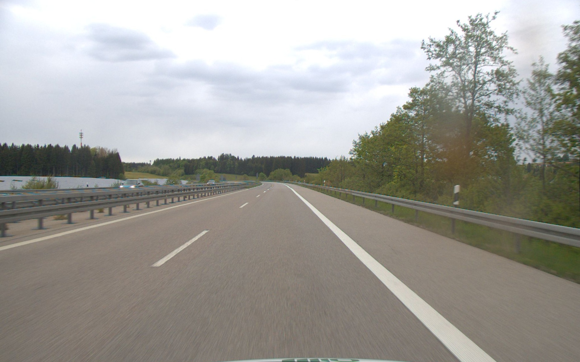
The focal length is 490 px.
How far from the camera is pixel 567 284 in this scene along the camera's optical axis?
7466 millimetres

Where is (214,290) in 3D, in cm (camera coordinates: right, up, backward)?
(-112, -150, -681)

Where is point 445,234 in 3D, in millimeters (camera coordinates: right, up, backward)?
(4441, -1601, -14408)

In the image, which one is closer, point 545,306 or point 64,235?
point 545,306

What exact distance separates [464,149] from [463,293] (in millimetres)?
32950

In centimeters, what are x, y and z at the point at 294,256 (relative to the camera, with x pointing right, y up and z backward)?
(-1, -152, -993)

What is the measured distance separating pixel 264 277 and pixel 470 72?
29.2 meters

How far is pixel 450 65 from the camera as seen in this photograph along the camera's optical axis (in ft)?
101

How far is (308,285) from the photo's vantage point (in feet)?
23.2

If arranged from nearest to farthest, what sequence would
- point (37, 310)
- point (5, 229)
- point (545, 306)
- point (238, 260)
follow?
point (37, 310) → point (545, 306) → point (238, 260) → point (5, 229)

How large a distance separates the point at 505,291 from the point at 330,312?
2.79m

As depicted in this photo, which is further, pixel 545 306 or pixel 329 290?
pixel 329 290

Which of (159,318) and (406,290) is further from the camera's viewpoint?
(406,290)

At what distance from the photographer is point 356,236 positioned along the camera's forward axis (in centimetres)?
1351

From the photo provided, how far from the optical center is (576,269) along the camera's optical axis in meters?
8.47

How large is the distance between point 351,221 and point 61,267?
11.9 metres

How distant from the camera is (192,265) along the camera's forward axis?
8.75 metres

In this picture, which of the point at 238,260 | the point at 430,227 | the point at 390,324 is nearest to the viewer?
the point at 390,324

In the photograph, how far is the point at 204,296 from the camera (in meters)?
6.37

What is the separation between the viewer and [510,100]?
3210 cm

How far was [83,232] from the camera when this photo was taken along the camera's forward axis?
13.6 meters

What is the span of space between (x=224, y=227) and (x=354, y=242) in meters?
5.18

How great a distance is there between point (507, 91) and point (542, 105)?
38.3 feet
